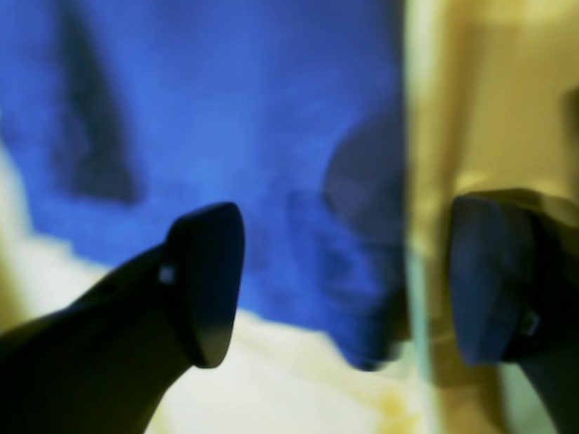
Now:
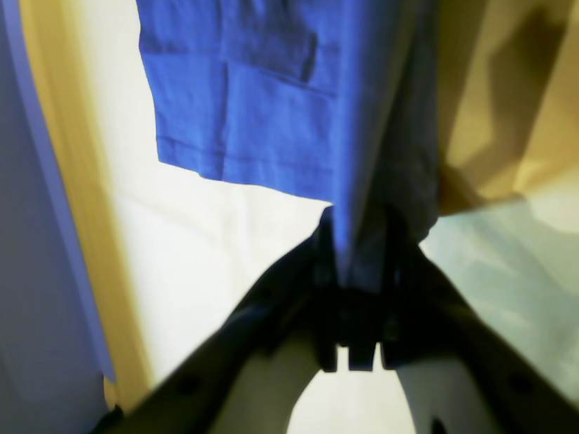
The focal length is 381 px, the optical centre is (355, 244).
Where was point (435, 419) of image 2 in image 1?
on the gripper
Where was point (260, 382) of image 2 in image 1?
on the gripper
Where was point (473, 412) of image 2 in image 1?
on the gripper
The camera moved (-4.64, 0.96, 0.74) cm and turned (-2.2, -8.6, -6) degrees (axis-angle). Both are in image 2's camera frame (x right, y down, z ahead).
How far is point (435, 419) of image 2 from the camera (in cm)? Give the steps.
Match in image 1: it moves with the camera, so can't triangulate
Estimated depth ≈ 8.1 cm
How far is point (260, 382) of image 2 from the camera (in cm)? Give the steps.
Match in image 1: it moves with the camera, so can't triangulate
Estimated depth ≈ 7.1 cm
